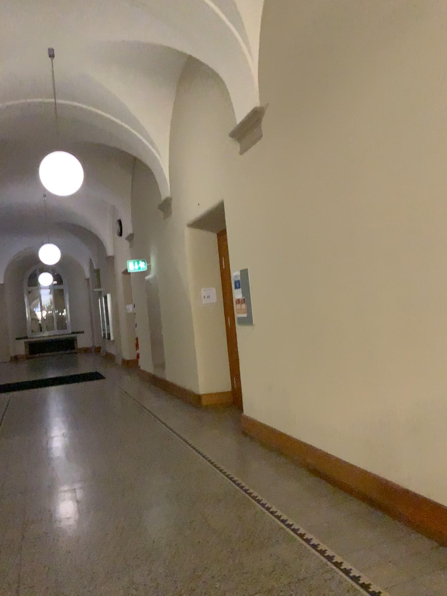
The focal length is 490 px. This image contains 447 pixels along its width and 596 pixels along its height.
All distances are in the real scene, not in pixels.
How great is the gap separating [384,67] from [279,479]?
3130 millimetres

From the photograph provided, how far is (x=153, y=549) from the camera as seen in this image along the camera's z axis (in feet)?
10.1

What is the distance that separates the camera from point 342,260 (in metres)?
3.58

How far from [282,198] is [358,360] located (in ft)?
5.34

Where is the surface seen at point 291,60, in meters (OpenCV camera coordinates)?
(0.56, -1.88, 4.02)

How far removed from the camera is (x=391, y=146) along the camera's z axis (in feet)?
9.80

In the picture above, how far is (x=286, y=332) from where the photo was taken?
14.7ft

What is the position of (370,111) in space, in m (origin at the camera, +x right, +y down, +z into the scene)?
(0.94, -1.14, 3.14)

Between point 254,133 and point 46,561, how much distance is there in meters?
3.87

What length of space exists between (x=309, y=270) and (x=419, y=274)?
48.5 inches

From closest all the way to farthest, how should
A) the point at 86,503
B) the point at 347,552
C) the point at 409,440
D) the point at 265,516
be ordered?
the point at 347,552 → the point at 409,440 → the point at 265,516 → the point at 86,503

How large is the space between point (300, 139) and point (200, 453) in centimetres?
310

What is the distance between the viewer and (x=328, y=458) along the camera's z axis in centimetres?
389

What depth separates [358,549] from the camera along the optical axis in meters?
2.82

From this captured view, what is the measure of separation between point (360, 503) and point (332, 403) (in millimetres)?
734

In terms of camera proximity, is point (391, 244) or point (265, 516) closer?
point (391, 244)

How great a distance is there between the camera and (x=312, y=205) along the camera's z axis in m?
3.89

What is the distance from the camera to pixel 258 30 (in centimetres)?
452

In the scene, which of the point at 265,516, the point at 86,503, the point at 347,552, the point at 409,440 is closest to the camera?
the point at 347,552

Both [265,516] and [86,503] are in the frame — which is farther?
[86,503]

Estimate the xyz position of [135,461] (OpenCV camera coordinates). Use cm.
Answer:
(-86, 166, 485)

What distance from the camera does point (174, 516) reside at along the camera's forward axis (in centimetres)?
352
